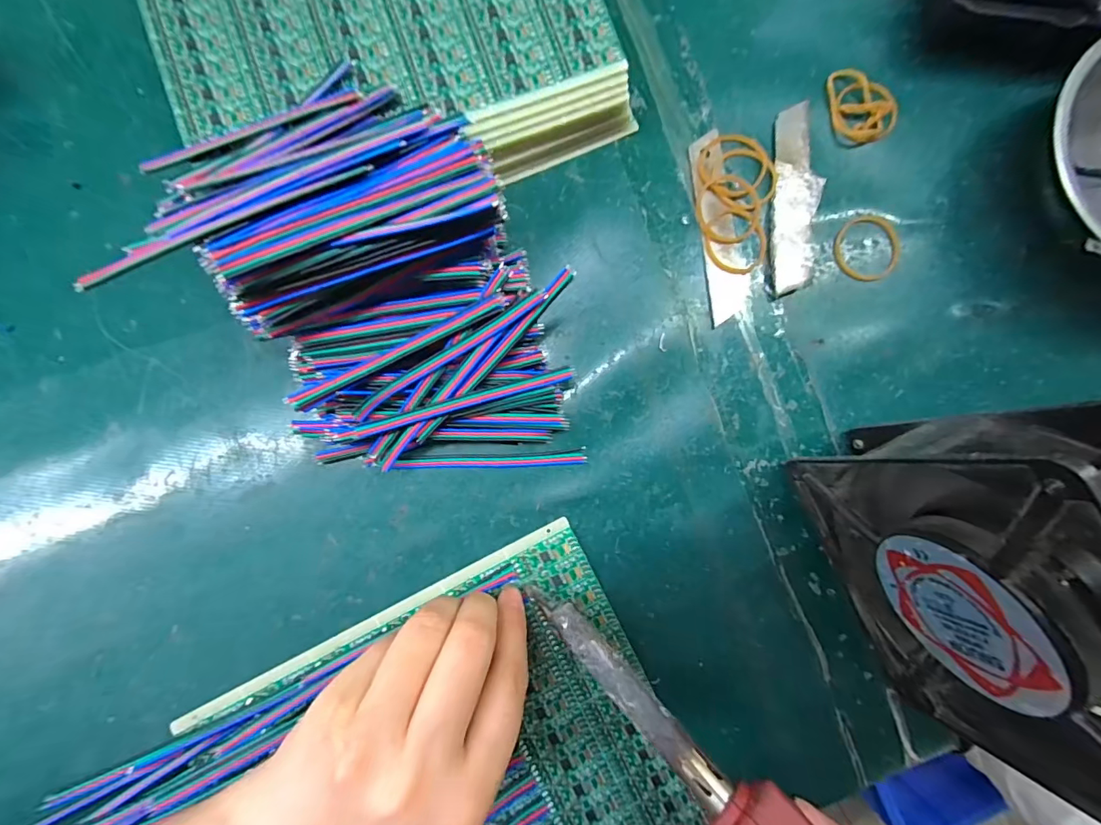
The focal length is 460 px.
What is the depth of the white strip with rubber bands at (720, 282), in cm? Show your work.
Edges: (708, 131), (733, 316)
True size ≈ 9.3 cm
Apparent size = sqrt((733 - 708)^2 + (316 - 131)^2) = 187 px
Depth = focal length * true size / apparent size = 460 * 9.3 / 187 = 22.9 cm
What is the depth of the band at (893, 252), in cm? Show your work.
Edges: (832, 248), (901, 248)
True size ≈ 3.5 cm
Apparent size = 901 - 832 = 69 px
Depth = focal length * true size / apparent size = 460 * 3.5 / 69 = 23.3 cm
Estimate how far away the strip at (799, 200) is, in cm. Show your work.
Edges: (801, 101), (793, 292)
True size ≈ 9.5 cm
Apparent size = sqrt((801 - 793)^2 + (292 - 101)^2) = 191 px
Depth = focal length * true size / apparent size = 460 * 9.5 / 191 = 22.9 cm
